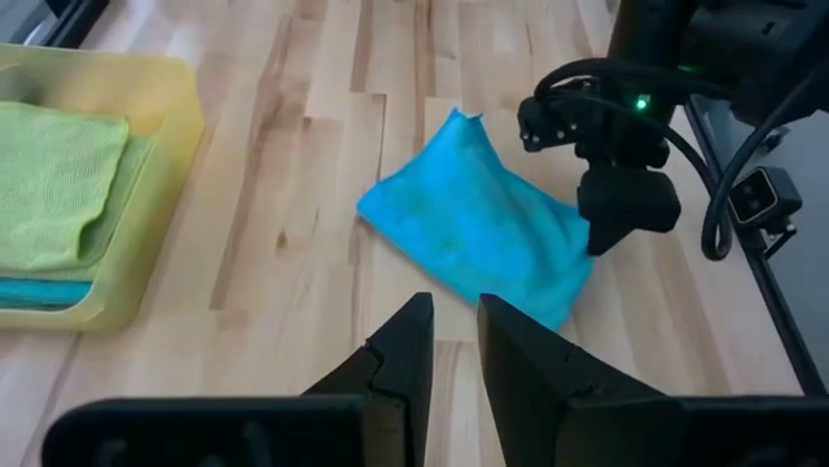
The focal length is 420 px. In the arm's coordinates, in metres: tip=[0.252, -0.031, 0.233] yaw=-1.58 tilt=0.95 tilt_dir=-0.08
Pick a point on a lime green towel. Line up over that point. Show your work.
Lime green towel: pixel (61, 148)
Going straight down, the gripper lands at: (403, 445)
Offset right in the picture ≈ -0.288 m
Offset up in the picture ≈ 0.205 m
Picture right, in the arm's axes = (cos(yaw), sin(yaw)) = (cos(-1.58), sin(-1.58)) = (-0.009, -1.000)
Picture up, in the arm's axes = (-sin(yaw), cos(yaw)) = (1.000, -0.009)
Move = offset right · picture right + offset up · picture up = -0.288 · (-0.009, -1.000) + 0.205 · (1.000, -0.009) = (0.208, 0.286) m
Target = tip + move = (0.252, -0.031) + (0.208, 0.286) = (0.460, 0.255) m
Length of the move = √(0.208² + 0.286²) = 0.354 m
Lined up already (within 0.02 m)? 0.354 ≥ 0.02, so no
